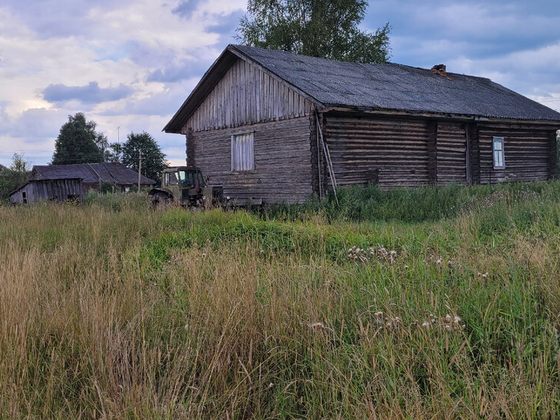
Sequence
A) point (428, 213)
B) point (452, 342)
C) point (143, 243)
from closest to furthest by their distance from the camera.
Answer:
point (452, 342)
point (143, 243)
point (428, 213)

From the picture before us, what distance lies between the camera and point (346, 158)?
16.4 m

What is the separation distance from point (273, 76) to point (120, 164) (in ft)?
149

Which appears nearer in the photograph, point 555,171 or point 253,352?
point 253,352

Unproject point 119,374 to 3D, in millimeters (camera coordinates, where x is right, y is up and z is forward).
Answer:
(-953, -972, 3020)

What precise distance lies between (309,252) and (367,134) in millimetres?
10416

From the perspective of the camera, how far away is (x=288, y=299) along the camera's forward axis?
3945 mm

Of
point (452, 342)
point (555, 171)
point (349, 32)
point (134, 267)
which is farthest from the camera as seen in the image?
point (349, 32)

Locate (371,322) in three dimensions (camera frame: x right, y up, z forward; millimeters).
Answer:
(663, -815, 3755)

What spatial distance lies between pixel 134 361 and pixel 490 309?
7.76ft

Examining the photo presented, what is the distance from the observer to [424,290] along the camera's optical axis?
12.7 ft

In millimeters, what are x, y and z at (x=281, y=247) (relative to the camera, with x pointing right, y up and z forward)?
(19, -559, 7686)

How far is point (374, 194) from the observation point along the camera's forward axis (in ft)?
48.2

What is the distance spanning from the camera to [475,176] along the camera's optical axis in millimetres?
20028

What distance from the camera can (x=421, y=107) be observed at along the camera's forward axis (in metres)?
17.4

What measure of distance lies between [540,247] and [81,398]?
4008 mm

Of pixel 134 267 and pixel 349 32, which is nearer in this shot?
pixel 134 267

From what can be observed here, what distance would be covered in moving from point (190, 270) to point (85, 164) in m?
53.7

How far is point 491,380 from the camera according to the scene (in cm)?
271

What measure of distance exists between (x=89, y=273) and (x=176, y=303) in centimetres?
129

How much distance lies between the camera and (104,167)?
5487cm

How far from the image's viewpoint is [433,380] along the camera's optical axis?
2911 mm

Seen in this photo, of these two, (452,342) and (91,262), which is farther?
(91,262)
